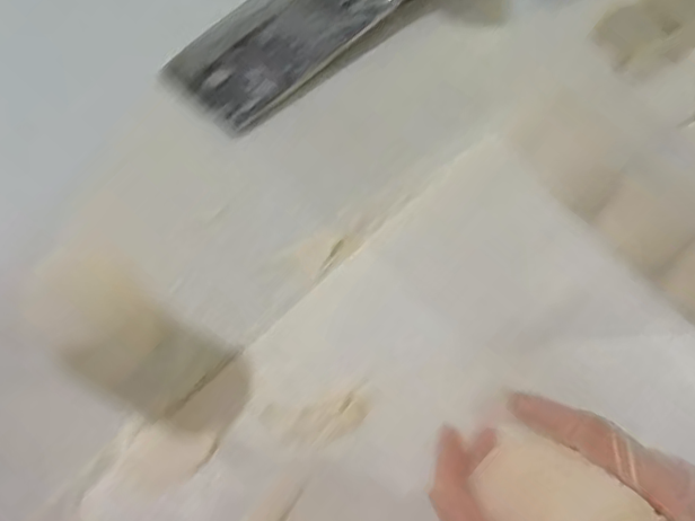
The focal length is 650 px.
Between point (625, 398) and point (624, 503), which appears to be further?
point (625, 398)

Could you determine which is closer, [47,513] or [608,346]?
[47,513]

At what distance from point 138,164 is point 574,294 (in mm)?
366

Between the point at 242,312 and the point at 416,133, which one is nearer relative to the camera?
the point at 242,312

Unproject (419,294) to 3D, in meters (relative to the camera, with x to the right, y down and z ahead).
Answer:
(0.054, 0.026, 0.484)

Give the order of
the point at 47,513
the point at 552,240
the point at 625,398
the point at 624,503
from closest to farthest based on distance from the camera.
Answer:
the point at 624,503 < the point at 47,513 < the point at 625,398 < the point at 552,240

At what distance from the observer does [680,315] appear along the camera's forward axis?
48.3cm

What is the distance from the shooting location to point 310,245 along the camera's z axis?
507 mm

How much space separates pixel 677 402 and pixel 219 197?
0.376 m

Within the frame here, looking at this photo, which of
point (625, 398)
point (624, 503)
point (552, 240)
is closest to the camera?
point (624, 503)

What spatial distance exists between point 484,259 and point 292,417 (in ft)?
0.614

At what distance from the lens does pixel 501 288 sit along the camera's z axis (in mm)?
490

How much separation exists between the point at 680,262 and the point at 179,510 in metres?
0.404

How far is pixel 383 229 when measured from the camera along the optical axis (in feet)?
1.684

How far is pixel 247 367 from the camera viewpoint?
0.461 metres

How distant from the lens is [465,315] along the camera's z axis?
1.570ft

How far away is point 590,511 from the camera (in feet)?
0.943

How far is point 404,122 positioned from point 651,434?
1.011 feet

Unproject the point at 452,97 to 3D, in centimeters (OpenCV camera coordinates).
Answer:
(9.0, -14.0, 55.3)

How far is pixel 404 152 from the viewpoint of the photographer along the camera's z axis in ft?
1.781

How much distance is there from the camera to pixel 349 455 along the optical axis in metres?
0.428

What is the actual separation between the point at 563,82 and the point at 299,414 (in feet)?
1.122

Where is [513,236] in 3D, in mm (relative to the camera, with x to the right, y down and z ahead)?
(130, -19, 503)
